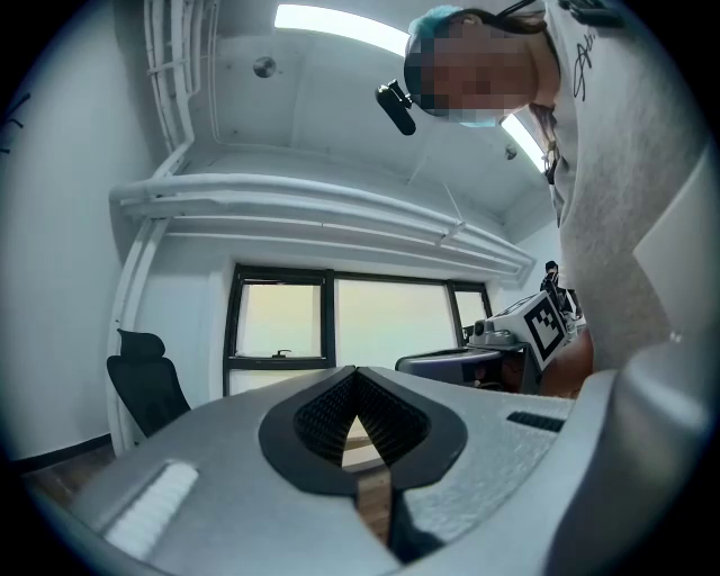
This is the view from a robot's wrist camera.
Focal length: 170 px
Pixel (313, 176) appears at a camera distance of 174 centimetres.
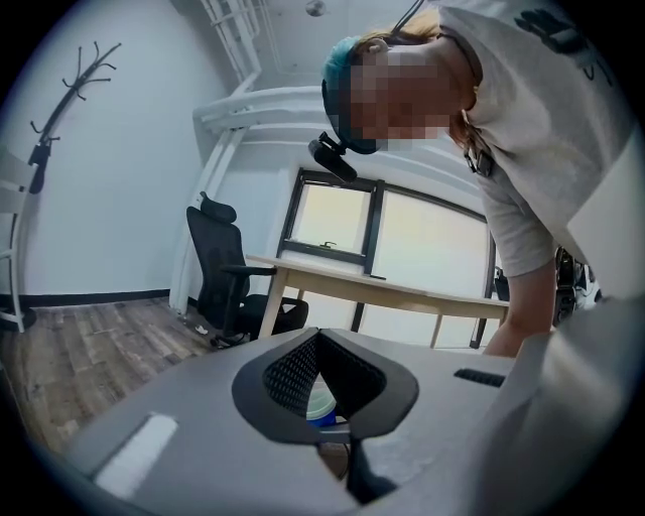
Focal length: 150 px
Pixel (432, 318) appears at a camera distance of 136 centimetres.
